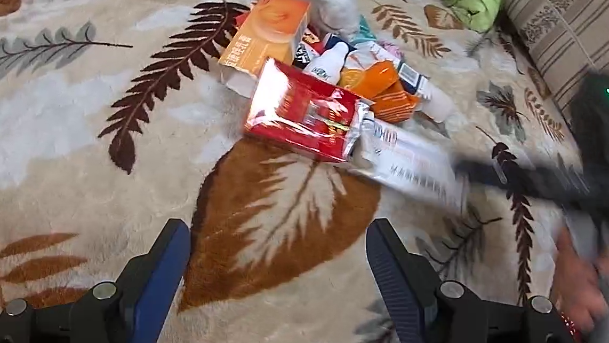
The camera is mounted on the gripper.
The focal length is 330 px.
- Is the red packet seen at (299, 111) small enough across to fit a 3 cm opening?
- no
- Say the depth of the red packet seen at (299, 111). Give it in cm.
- Roughly 22.5 cm.
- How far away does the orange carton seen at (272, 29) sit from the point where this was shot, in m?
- 0.267 m, roughly.
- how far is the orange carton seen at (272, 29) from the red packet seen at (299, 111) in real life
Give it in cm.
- 8.7 cm or so.
